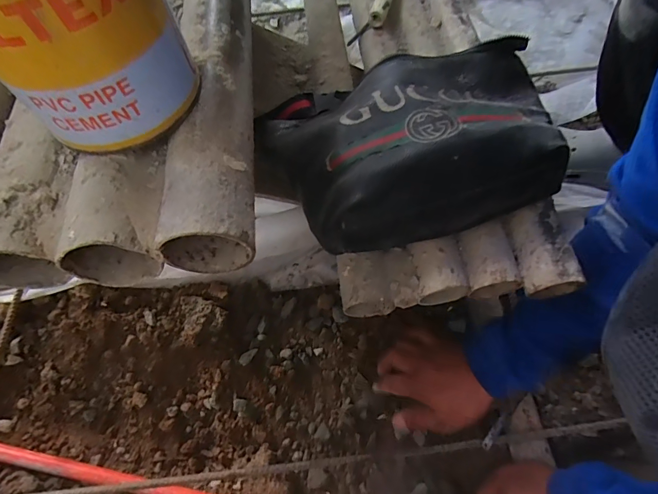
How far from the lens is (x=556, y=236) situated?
1.114ft

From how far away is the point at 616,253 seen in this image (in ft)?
1.174

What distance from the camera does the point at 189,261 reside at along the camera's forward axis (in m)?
0.211

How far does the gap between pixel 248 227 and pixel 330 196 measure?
12.7cm

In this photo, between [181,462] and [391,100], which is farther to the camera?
[181,462]

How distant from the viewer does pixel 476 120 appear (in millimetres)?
301

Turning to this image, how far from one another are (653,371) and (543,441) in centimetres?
31.9

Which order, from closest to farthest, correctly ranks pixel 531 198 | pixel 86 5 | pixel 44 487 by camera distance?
pixel 86 5 → pixel 531 198 → pixel 44 487

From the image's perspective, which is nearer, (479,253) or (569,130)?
(479,253)

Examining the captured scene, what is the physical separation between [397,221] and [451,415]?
0.281 metres

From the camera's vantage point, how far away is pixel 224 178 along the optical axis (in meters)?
0.190

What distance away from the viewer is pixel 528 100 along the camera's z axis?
0.358 m

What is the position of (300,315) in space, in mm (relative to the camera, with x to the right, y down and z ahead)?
(-45, 107, 606)

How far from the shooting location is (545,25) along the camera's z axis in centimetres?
82.7

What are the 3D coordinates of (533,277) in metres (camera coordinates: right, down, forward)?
(0.178, 0.027, 0.336)

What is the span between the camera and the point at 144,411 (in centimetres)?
58.7

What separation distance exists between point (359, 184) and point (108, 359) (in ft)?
1.698

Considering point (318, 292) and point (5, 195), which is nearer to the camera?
point (5, 195)

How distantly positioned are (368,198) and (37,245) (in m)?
0.201

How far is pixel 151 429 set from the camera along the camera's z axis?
59.0 centimetres

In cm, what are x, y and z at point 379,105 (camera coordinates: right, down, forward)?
(4.1, -11.4, 31.3)

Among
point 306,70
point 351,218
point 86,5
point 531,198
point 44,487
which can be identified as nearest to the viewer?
point 86,5

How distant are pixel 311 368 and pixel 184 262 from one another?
1.346ft
